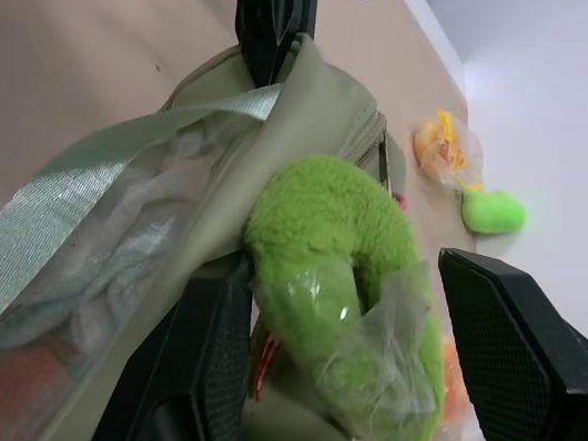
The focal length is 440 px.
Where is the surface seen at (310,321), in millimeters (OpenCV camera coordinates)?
(4, 21, 92)

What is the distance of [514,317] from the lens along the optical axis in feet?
0.229

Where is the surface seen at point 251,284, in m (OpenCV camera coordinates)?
(-0.009, 0.014, 0.097)

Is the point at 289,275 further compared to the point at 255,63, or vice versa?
the point at 255,63

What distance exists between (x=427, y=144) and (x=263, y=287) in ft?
1.664

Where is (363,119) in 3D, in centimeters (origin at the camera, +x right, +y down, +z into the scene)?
(2.3, -3.3, 14.2)

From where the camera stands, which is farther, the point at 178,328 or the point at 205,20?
the point at 205,20

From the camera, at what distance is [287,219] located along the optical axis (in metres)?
0.098

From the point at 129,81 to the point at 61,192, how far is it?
0.144 metres

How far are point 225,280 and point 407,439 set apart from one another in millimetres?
50

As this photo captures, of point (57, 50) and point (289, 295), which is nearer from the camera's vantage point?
point (289, 295)

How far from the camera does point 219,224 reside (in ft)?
0.322

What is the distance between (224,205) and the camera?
10.0 centimetres

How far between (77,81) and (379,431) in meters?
0.240

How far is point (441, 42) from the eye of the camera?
2.683 feet

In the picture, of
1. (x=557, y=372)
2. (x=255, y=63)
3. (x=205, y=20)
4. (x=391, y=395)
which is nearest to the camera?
(x=557, y=372)

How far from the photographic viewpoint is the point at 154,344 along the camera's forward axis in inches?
2.70

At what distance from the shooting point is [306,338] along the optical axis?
92 millimetres

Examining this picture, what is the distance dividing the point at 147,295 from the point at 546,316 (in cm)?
7.6

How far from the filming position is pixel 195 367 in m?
0.064

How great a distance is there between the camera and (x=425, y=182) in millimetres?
597

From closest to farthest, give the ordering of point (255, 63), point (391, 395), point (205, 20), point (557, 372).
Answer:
point (557, 372) < point (391, 395) < point (255, 63) < point (205, 20)
